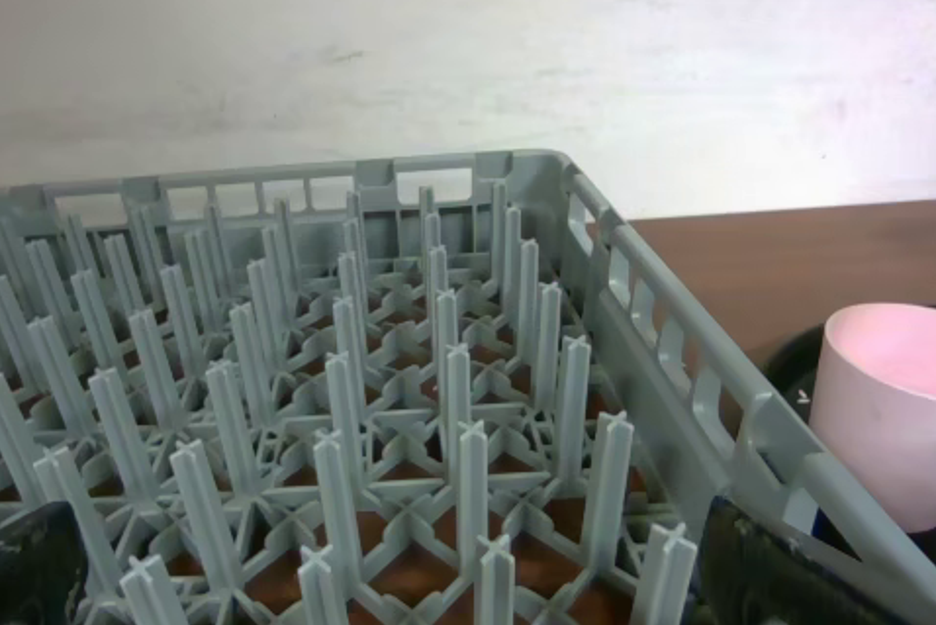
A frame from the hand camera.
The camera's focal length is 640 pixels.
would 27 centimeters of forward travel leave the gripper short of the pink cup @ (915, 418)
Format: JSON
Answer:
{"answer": false}
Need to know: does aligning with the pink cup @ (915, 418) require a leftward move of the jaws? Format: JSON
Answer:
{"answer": false}
